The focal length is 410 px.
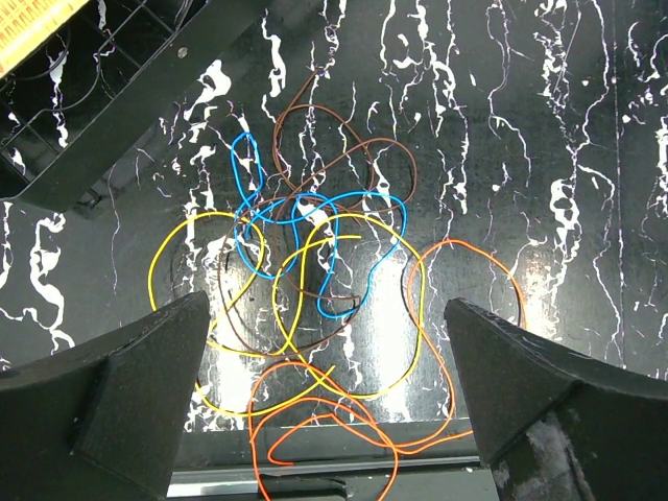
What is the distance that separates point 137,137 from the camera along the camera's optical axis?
302 millimetres

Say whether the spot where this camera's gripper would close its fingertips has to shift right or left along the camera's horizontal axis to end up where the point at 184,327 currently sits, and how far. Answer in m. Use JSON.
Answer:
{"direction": "left", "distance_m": 0.043}

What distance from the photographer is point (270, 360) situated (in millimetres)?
332

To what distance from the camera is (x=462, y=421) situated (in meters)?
0.344

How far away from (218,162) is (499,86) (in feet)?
0.816

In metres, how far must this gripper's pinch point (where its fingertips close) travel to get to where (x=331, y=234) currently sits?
0.192

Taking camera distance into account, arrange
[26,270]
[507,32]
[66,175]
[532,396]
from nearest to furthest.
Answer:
[532,396]
[66,175]
[26,270]
[507,32]

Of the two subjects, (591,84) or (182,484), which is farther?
(591,84)

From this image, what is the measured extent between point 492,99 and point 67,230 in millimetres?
370

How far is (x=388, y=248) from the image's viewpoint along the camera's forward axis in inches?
13.41

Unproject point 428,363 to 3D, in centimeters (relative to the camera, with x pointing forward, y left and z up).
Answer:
(34.1, -7.8, -9.2)

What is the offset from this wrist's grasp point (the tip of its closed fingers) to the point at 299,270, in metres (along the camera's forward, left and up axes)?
(0.186, 0.028, 0.006)

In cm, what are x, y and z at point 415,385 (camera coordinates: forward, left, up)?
(34.0, -6.7, -11.0)

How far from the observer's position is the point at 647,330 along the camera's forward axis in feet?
1.162

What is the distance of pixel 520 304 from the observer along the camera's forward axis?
347 mm

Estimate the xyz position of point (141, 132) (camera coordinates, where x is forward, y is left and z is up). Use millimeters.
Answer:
(302, 145, 92)

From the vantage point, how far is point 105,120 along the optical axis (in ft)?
0.864

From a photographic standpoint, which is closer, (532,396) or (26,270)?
(532,396)

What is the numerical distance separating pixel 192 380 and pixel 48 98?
1.039 feet

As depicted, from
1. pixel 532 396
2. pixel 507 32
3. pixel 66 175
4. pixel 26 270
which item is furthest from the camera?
pixel 507 32

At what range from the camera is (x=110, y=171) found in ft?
1.073

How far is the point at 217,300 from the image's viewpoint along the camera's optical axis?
1.085 ft

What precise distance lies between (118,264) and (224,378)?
126 millimetres

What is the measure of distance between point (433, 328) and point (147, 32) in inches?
13.41

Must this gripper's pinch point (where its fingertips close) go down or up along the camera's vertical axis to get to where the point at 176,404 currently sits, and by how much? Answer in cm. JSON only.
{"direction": "down", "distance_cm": 2.4}

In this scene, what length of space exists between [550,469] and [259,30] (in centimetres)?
36.1
